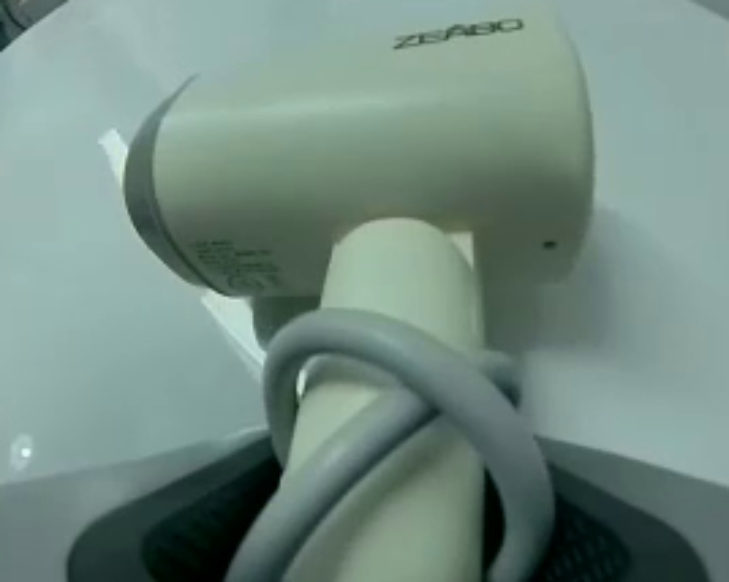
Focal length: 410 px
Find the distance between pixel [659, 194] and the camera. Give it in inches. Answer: 5.6 inches
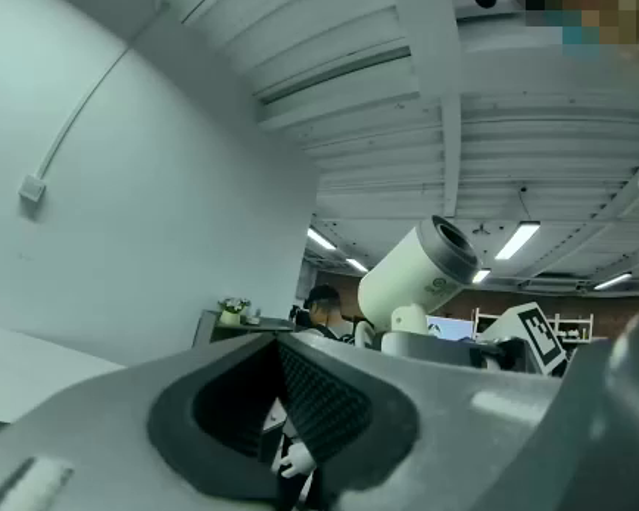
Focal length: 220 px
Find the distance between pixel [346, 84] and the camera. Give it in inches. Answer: 45.8 inches
